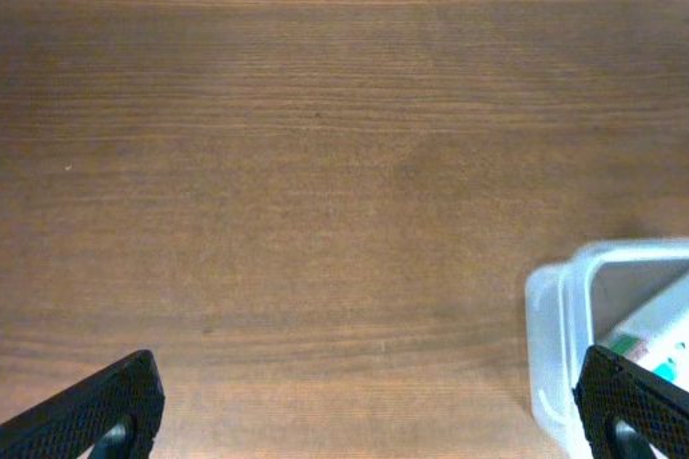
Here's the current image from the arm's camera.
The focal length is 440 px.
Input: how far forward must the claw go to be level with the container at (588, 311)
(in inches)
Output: 4.0 inches
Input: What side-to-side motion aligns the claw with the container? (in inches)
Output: right: 4.2 inches
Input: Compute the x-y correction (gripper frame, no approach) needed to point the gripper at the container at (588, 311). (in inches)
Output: right: 4.2 inches and down: 2.4 inches
